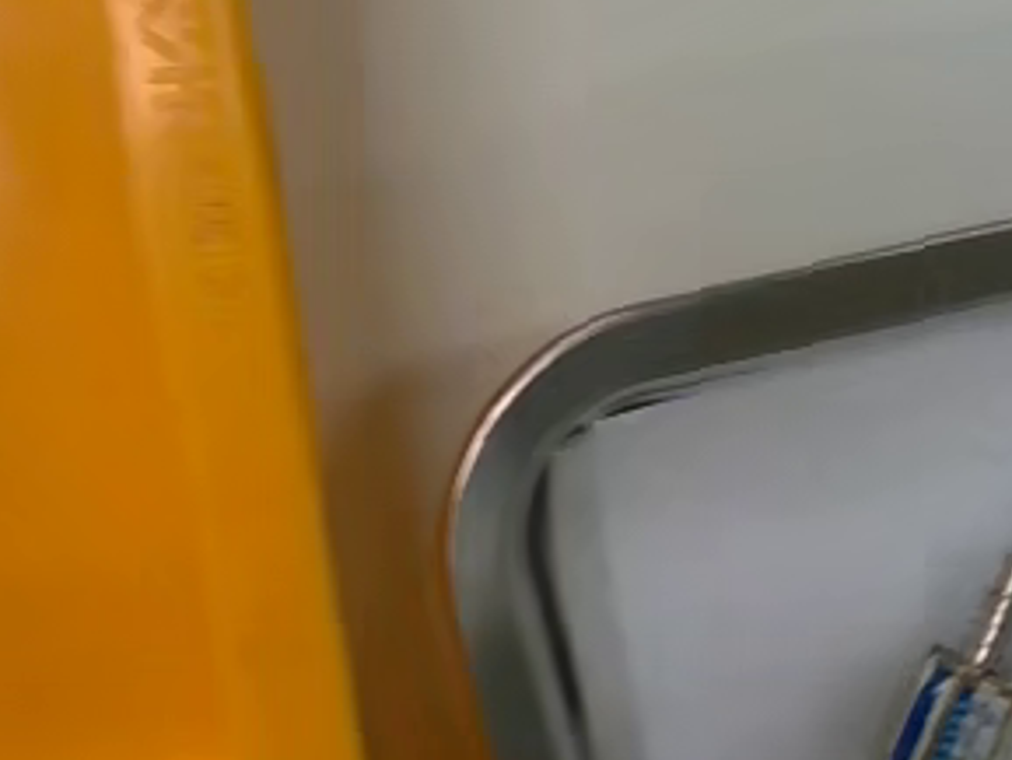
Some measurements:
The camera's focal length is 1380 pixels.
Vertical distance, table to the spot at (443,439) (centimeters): 0.0
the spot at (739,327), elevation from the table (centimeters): 3.1
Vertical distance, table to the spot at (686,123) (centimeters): 0.0
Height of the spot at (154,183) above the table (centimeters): 6.8
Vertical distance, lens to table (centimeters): 24.5
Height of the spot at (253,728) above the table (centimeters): 6.7
